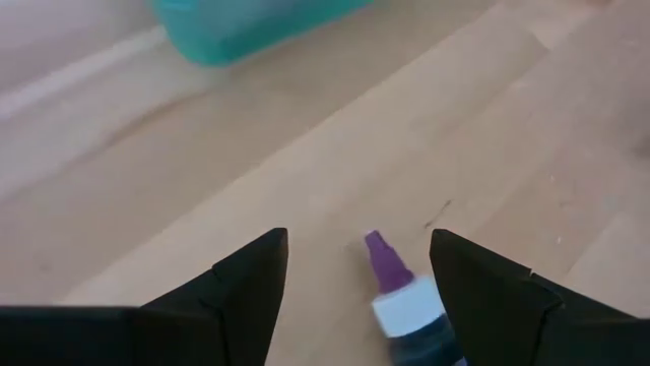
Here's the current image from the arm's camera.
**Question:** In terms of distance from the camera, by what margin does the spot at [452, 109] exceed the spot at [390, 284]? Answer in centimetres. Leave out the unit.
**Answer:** 5

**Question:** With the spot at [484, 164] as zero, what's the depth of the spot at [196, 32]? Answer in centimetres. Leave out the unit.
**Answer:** -4

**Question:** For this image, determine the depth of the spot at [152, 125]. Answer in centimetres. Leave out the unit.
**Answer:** 16

